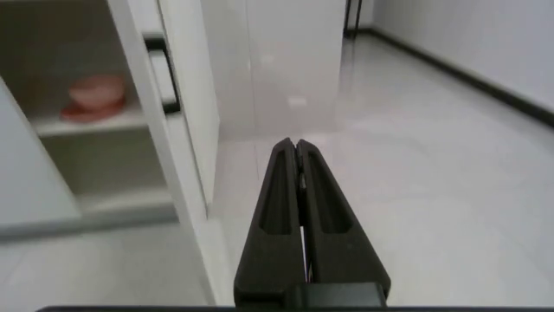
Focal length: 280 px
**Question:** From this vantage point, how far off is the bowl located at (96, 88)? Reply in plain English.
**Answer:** From the lens, the bowl located at (96, 88) is about 81.1 centimetres away.

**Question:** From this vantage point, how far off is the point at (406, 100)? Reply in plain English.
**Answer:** From the lens, the point at (406, 100) is about 164.4 centimetres away.

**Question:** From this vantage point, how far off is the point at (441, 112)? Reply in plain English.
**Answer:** From the lens, the point at (441, 112) is about 153.2 centimetres away.

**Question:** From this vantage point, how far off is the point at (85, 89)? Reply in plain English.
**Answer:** From the lens, the point at (85, 89) is about 77.4 centimetres away.

